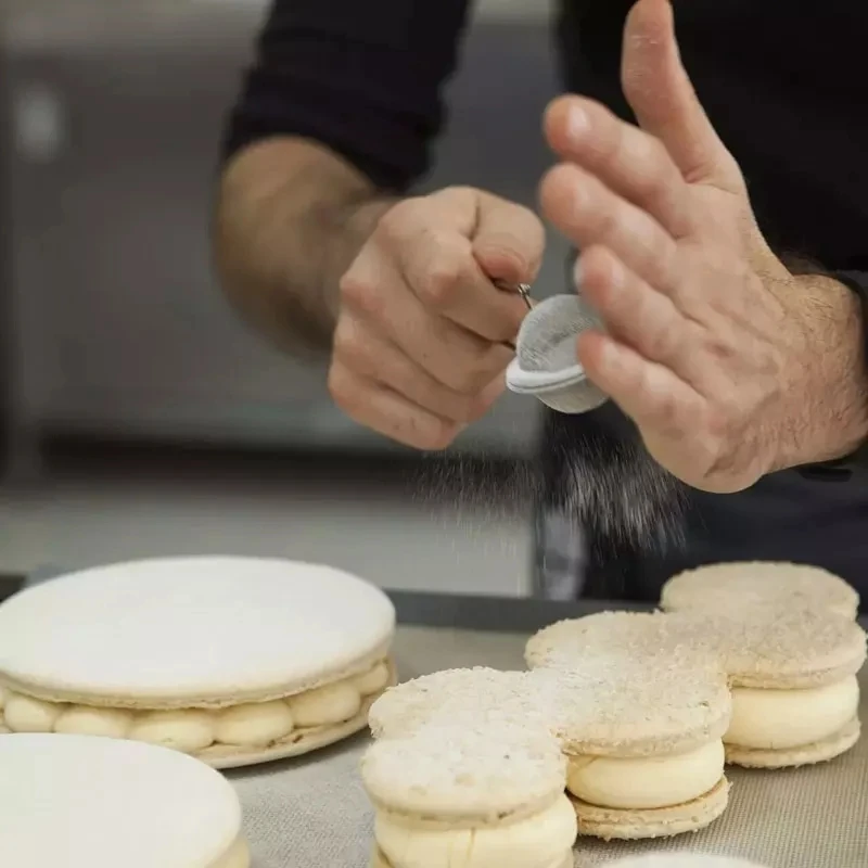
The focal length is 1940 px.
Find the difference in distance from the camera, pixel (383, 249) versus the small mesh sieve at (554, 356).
125 millimetres
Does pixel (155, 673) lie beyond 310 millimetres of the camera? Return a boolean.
true
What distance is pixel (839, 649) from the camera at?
727 millimetres
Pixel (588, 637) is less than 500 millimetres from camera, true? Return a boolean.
false
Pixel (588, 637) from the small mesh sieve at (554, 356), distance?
122 millimetres
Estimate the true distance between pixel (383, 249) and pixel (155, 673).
205 millimetres
